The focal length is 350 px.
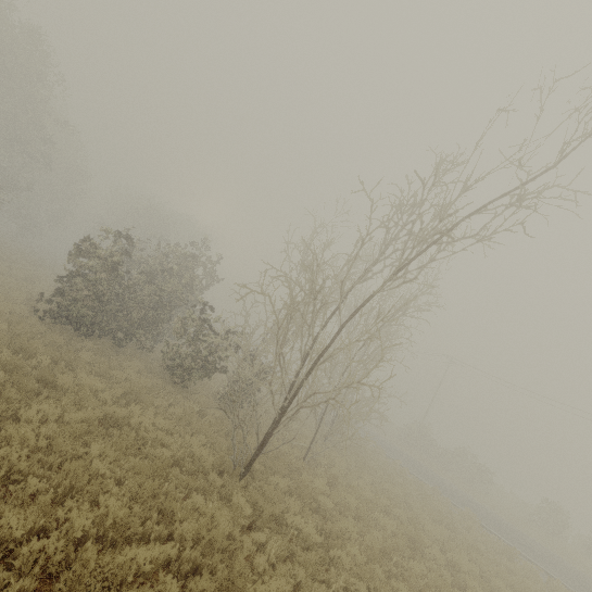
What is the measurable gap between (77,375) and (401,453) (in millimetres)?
28128

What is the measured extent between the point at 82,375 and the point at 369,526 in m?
10.1

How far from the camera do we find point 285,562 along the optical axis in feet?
24.4

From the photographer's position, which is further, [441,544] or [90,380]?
[441,544]

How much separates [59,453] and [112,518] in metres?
1.97

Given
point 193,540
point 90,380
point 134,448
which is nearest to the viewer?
point 193,540

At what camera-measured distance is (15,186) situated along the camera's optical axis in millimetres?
30615

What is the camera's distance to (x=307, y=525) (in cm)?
826

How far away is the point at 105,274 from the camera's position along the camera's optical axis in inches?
588

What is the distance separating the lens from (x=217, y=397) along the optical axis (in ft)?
53.2

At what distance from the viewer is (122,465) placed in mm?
7516

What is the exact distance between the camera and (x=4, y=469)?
5.40 m

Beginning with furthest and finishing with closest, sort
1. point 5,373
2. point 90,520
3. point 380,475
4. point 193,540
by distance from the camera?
point 380,475
point 5,373
point 193,540
point 90,520

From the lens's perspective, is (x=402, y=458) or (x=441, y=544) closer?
(x=441, y=544)

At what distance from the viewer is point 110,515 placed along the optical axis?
18.2 ft

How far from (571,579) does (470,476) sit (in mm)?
17645

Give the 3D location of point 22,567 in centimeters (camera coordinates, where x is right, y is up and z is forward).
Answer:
(-337, -335, 439)

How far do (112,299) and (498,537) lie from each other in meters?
23.6

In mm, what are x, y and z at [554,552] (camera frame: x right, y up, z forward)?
(17134, -16958, 22878)

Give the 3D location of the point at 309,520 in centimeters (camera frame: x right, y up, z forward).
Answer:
(34, -573, 893)

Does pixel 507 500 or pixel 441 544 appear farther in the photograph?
pixel 507 500

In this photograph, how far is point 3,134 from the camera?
2653cm
